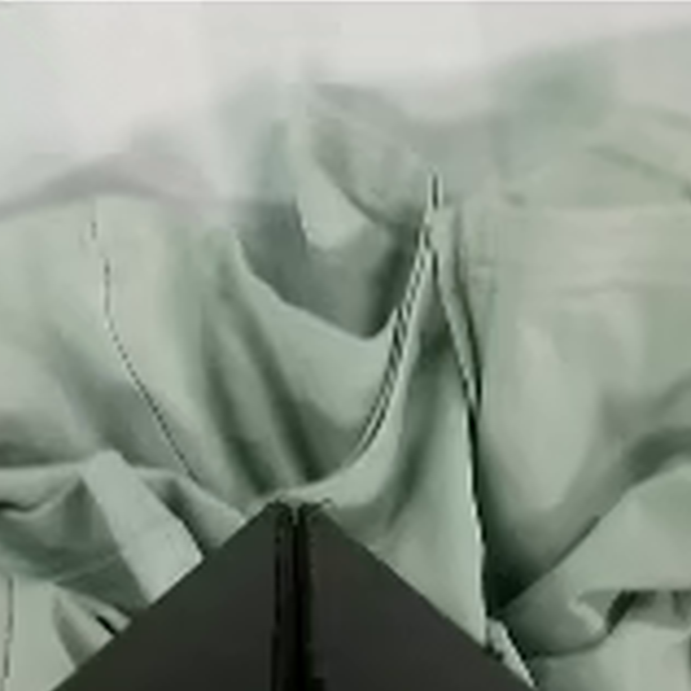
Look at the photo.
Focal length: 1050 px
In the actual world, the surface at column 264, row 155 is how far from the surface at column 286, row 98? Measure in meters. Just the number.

0.017

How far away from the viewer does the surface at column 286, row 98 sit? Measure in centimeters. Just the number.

29.2

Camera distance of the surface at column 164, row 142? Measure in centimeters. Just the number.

29.2

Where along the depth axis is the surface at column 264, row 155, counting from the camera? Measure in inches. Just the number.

11.5

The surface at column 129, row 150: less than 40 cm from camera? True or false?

true

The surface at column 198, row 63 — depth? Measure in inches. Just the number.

11.4

